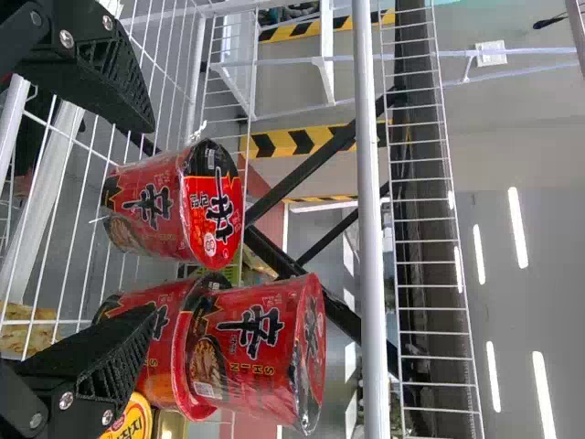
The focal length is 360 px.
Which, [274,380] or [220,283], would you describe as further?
[220,283]

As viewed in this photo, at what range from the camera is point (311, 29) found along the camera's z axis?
180.6 centimetres

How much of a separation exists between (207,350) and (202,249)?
10.0 centimetres

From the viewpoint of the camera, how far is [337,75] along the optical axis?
1699 millimetres

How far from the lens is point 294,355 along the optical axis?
279 mm

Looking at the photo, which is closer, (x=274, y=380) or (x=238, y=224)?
(x=274, y=380)

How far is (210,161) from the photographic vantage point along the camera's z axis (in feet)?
1.27

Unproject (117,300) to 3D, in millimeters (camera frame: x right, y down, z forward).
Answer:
(-180, 84, 360)

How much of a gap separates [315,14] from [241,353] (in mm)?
1896

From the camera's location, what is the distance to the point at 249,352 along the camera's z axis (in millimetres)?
292

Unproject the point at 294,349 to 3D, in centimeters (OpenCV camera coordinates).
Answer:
(-0.1, 10.3, 28.0)

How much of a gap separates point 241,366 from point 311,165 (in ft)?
1.42

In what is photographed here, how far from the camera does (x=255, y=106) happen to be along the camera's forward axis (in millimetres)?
1767

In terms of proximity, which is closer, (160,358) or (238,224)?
(160,358)

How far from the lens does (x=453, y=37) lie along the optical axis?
1609mm

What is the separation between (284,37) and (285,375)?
1.88 meters

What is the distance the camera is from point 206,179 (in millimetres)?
377

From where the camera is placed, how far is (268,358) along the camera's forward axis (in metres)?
0.28

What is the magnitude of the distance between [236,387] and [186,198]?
0.566 feet

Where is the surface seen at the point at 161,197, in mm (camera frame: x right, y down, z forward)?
(-128, -19, 340)

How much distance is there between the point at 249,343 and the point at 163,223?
5.46 inches
